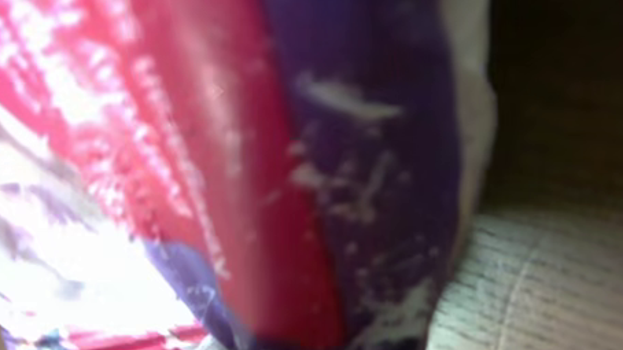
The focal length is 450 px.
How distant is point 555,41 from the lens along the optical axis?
0.075 meters

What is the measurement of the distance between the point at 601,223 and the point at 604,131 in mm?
18

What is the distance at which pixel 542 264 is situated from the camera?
0.306 ft

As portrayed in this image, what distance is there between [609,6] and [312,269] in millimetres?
62

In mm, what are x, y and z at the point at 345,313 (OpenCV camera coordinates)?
(5, 20, 64)

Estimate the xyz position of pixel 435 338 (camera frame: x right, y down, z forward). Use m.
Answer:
(0.031, 0.041, 0.114)

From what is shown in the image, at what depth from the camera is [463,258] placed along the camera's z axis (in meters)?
0.101

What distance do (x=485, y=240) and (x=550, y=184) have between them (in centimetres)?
1.8

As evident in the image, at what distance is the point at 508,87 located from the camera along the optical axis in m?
0.081

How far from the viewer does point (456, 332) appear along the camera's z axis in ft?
0.363

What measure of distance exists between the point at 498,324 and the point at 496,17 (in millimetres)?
68

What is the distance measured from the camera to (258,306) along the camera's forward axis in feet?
0.211

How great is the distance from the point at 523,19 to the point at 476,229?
0.142 feet

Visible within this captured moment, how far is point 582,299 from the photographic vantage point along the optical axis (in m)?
0.093

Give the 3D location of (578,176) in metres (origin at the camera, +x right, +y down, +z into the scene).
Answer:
(0.049, 0.000, 0.083)

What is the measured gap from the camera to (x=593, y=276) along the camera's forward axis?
0.295 feet

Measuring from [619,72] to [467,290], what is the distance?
0.055 metres

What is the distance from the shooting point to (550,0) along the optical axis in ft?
0.237
